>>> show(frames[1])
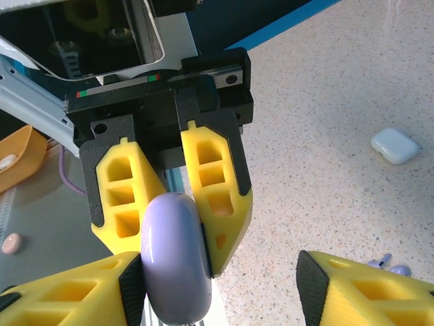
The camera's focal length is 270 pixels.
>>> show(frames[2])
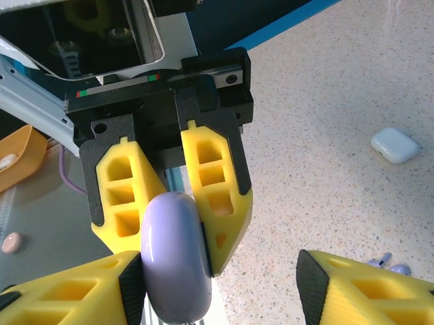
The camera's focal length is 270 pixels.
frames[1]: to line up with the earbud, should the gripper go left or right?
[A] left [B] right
[B] right

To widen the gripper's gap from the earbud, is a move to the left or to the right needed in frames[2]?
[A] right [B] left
[B] left

